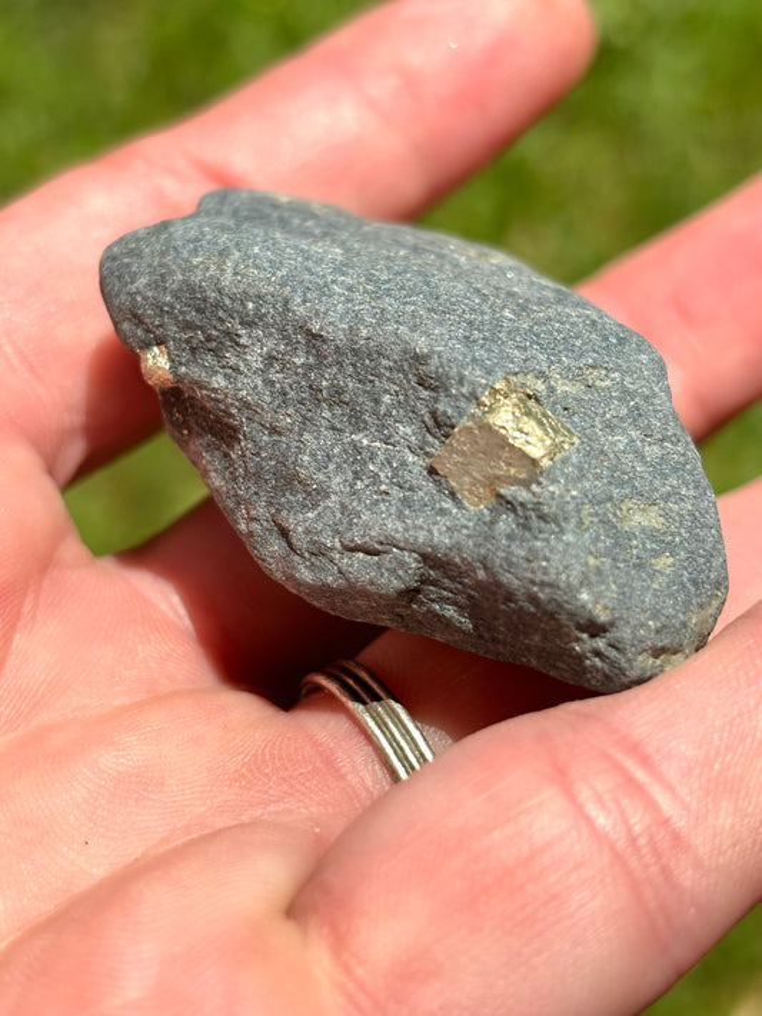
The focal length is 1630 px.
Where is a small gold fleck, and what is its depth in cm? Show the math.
Position in the image: (501, 443)
Edges: (448, 480), (549, 412)
Apparent size = sqrt((549 - 448)^2 + (480 - 412)^2) = 122 px
Real size: about 1.2 cm
Depth = focal length * real size / apparent size = 1630 * 1.2 / 122 = 16.0 cm
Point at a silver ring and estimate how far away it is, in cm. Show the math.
Position in the image: (375, 713)
Edges: (328, 666), (423, 763)
Apparent size = sqrt((423 - 328)^2 + (763 - 666)^2) = 136 px
Real size: about 1.4 cm
Depth = focal length * real size / apparent size = 1630 * 1.4 / 136 = 16.8 cm
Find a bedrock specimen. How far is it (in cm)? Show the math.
Position in the image: (428, 435)
Edges: (119, 242), (715, 615)
Apparent size = sqrt((715 - 119)^2 + (615 - 242)^2) = 703 px
Real size: about 7.0 cm
Depth = focal length * real size / apparent size = 1630 * 7.0 / 703 = 16.2 cm
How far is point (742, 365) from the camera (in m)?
0.206
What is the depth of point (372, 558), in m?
0.162
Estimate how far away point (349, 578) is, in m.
0.163
